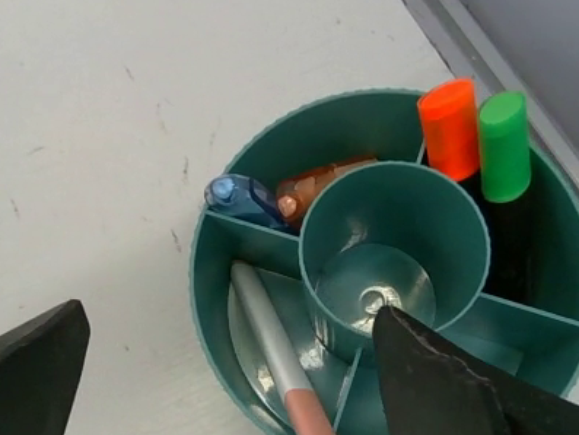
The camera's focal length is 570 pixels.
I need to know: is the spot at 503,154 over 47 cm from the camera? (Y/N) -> N
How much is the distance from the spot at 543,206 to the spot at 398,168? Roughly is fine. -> 7 cm
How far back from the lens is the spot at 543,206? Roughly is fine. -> 23 cm
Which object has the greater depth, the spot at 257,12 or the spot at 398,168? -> the spot at 257,12
